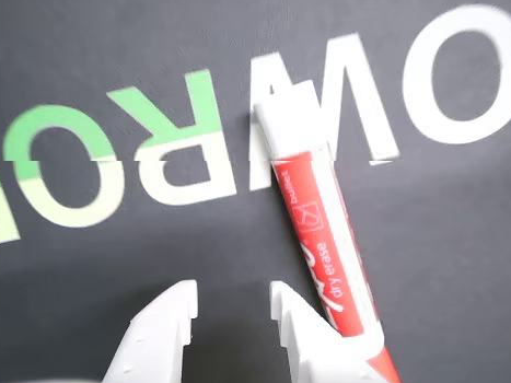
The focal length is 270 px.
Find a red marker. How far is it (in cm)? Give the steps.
Position in the image: (288, 115)
Edges: (282, 92), (361, 348)
Apparent size = √((361 − 282)² + (348 − 92)²) = 268 px
Actual size ≈ 9.5 cm
Distance = focal length × actual size / apparent size = 270 × 9.5 / 268 = 9.6 cm
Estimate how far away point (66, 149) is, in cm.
10.1
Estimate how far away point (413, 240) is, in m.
0.103
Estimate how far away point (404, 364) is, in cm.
11.5
